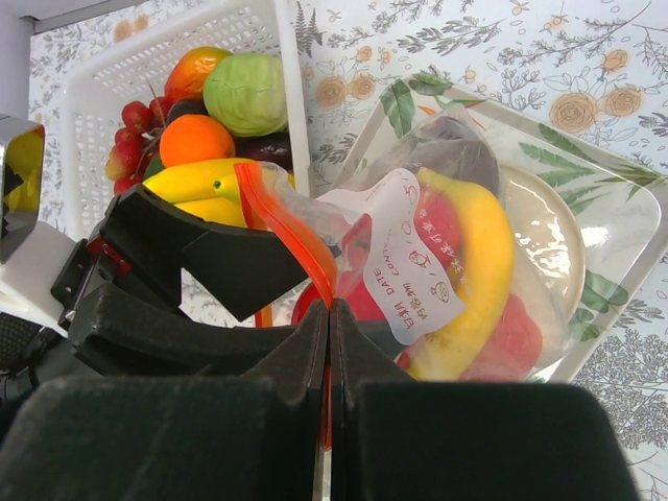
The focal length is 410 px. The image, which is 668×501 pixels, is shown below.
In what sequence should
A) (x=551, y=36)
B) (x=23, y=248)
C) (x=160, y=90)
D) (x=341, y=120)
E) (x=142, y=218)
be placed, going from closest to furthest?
(x=23, y=248) → (x=142, y=218) → (x=551, y=36) → (x=341, y=120) → (x=160, y=90)

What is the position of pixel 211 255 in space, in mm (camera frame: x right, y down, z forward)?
(-68, 0, 228)

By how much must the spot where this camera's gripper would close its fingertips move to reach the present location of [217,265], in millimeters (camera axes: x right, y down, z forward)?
(-64, -13, 82)

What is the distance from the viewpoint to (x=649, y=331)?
364 millimetres

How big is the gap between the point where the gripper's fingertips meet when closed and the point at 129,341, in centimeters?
6.6

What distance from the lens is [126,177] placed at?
0.51 m

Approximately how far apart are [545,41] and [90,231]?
57.2cm

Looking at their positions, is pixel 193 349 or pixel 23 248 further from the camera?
pixel 23 248

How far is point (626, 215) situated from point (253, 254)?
341 mm

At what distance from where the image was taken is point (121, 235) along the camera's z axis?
0.613 ft

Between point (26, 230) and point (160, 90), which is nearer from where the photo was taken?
point (26, 230)

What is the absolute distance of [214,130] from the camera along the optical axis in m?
0.42

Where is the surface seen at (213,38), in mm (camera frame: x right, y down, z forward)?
(-139, -249, 468)

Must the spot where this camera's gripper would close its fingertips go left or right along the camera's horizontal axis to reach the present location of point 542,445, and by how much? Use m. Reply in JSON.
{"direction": "right", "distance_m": 0.017}

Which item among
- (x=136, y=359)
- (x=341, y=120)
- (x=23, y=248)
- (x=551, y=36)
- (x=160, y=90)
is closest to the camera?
(x=136, y=359)

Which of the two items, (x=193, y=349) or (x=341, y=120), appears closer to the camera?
(x=193, y=349)

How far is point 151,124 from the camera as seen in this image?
515mm

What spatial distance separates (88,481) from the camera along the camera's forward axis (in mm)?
29

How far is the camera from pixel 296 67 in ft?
1.29

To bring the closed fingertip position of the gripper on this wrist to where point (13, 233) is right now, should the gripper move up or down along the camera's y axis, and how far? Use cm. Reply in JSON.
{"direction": "up", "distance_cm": 2.7}

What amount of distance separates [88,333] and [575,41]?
18.38 inches

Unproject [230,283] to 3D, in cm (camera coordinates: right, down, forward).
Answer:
(-6.1, 1.6, 23.9)

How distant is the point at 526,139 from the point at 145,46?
1.440 ft

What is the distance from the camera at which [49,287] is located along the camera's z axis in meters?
0.15

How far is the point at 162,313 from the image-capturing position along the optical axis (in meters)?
0.13

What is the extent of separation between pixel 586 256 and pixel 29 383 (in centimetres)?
42.0

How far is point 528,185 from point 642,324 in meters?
0.16
